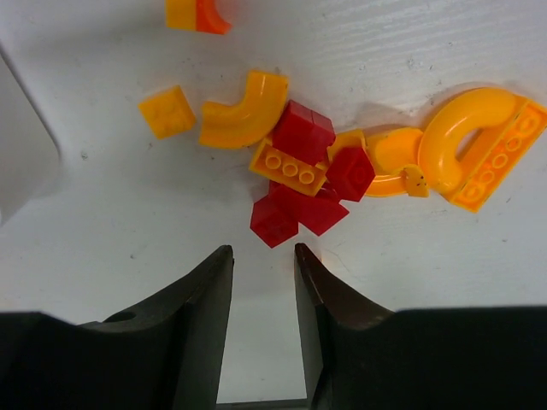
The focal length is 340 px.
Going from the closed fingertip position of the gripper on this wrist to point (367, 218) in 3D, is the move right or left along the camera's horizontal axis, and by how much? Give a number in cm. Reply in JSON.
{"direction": "right", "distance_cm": 5.2}

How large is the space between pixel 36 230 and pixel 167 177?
86 millimetres

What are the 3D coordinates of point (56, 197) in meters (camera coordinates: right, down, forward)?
(-0.110, -0.005, 0.168)

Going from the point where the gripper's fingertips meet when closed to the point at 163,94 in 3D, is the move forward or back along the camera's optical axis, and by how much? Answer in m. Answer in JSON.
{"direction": "back", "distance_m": 0.020}

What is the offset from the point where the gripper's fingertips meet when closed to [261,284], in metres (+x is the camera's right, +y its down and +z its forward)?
(-0.003, 0.026, 0.052)

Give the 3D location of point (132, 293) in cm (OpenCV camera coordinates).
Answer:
(-8.9, 5.4, 20.9)

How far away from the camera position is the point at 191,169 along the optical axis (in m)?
0.157

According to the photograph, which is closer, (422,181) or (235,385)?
(422,181)

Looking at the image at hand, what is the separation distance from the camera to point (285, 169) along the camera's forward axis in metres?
0.142

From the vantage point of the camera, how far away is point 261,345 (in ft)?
0.783

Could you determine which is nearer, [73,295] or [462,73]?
[462,73]

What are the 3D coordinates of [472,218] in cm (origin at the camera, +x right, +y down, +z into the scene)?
(9.9, 0.5, 16.9)

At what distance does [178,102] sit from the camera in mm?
131

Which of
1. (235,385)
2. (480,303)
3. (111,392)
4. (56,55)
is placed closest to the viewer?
(111,392)

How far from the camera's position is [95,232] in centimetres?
18.1

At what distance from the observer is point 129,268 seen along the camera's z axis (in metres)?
0.196

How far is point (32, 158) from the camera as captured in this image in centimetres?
14.1

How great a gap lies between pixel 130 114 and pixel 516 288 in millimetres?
229

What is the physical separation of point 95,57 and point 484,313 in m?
0.148

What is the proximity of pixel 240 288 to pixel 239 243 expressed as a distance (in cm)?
3.6

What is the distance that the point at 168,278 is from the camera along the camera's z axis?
201mm

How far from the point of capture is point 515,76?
129 mm

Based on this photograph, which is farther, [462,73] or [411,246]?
[411,246]

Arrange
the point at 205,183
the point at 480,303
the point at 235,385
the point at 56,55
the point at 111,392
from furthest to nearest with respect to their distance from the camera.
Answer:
1. the point at 235,385
2. the point at 480,303
3. the point at 205,183
4. the point at 56,55
5. the point at 111,392

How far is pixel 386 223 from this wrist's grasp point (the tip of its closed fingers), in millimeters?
67

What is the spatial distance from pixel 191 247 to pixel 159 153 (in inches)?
2.25

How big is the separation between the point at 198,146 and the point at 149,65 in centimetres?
3.7
